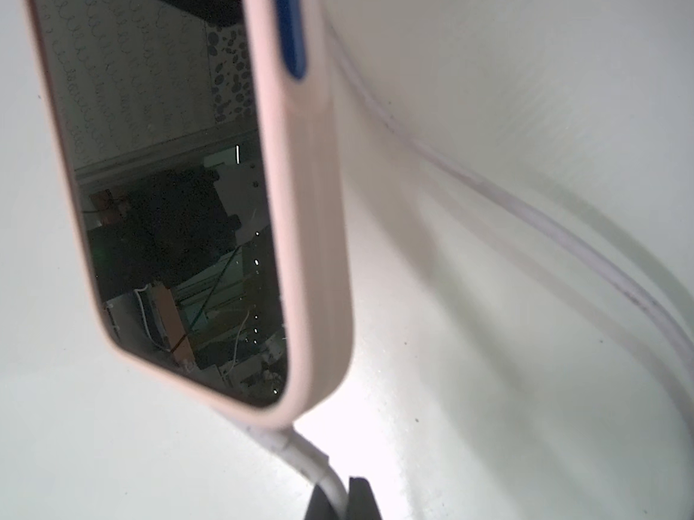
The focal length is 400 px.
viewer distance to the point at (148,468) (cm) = 17
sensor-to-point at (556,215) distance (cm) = 13
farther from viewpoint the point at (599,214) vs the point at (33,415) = point at (33,415)
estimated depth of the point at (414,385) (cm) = 14
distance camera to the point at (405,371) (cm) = 14
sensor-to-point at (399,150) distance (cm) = 14
